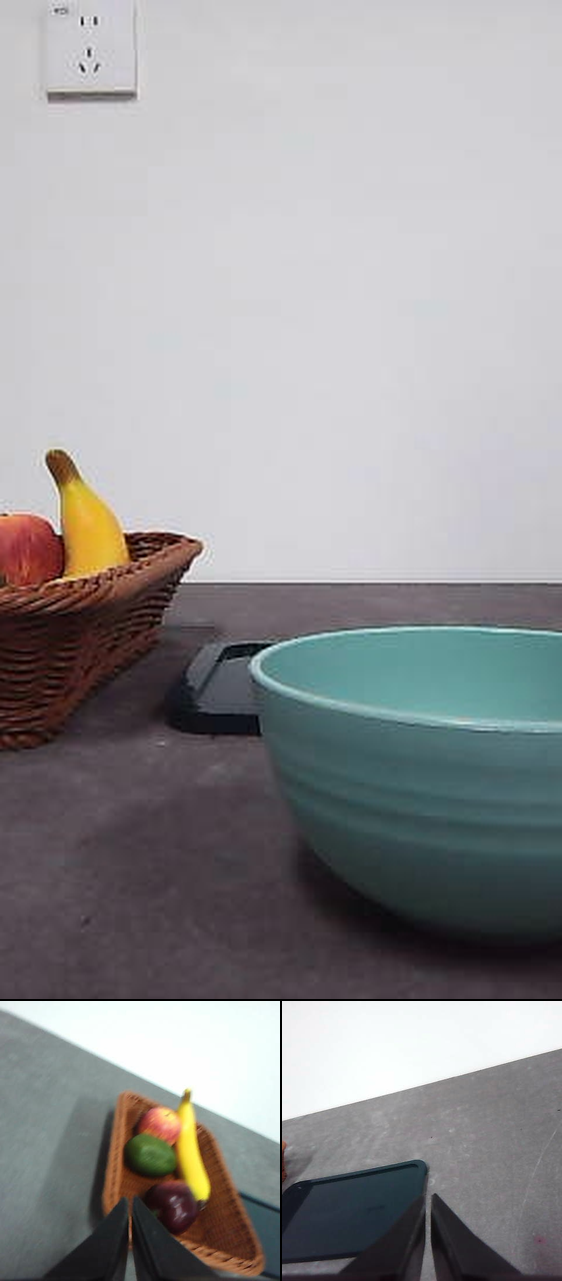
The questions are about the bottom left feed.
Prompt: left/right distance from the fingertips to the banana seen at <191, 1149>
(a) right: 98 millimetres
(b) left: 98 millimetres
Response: a

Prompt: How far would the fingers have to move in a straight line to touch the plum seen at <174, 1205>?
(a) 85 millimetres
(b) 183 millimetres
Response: b

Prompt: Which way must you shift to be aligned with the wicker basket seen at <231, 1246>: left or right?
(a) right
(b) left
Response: a

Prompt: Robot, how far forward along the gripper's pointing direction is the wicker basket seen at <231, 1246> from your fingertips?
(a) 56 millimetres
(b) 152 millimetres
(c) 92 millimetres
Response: b

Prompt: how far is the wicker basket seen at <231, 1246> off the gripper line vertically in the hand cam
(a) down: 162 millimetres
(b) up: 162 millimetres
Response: a

